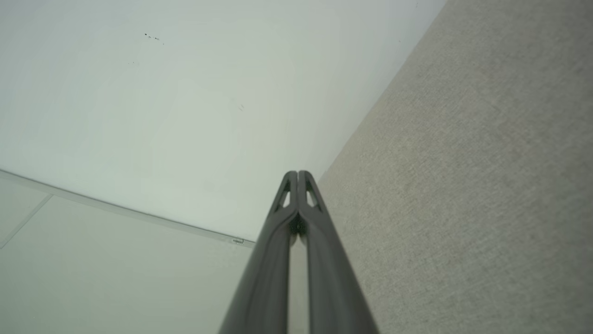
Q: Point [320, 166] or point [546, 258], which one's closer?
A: Of point [546, 258] and point [320, 166], the camera is closer to point [546, 258].
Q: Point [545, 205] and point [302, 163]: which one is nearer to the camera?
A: Comparing point [545, 205] with point [302, 163], the nearer to the camera is point [545, 205].
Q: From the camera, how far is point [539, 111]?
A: Measured from the camera, point [539, 111] is 146 millimeters away.
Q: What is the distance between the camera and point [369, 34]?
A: Seen from the camera, point [369, 34] lies at a depth of 497 millimeters.
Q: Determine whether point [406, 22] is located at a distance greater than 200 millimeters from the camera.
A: Yes.
